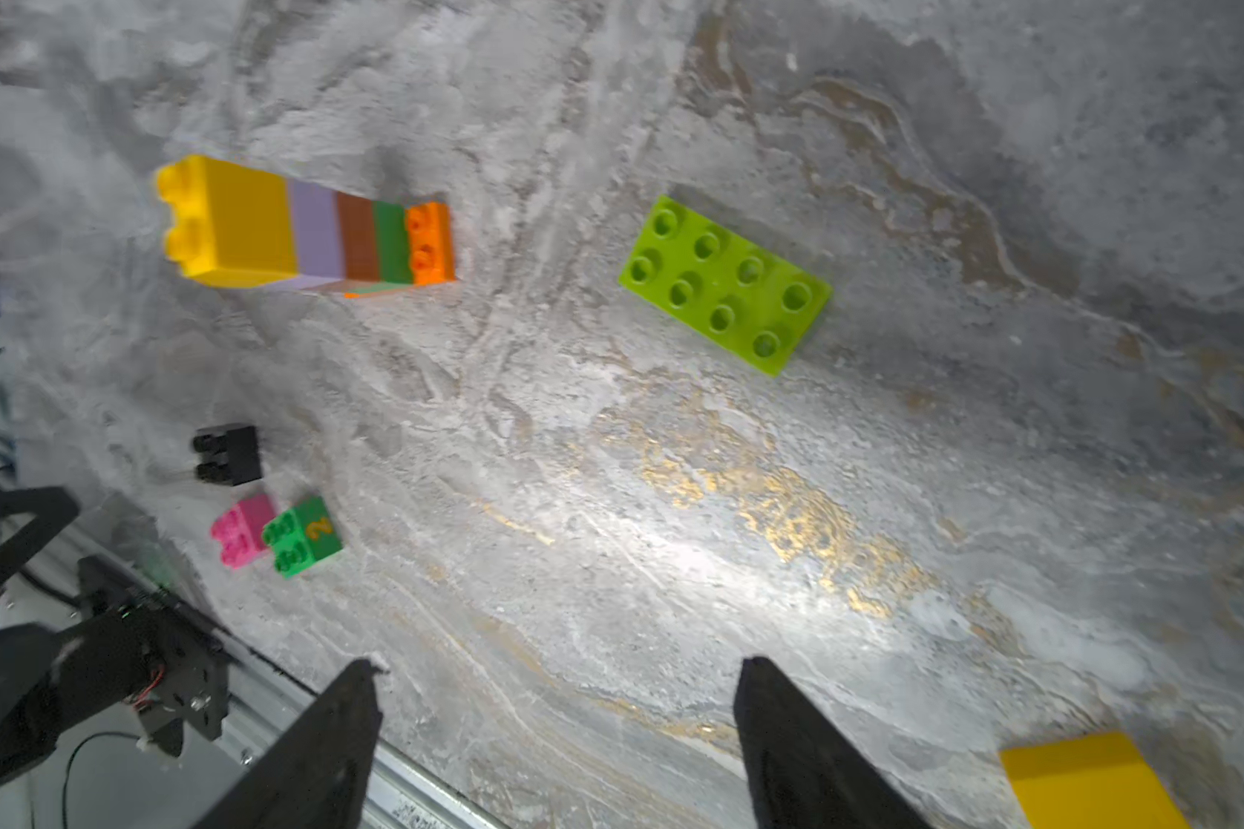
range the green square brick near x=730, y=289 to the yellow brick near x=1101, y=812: 16.7 cm
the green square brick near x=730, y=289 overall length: 6.3 cm
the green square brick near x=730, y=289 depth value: 16.7 cm
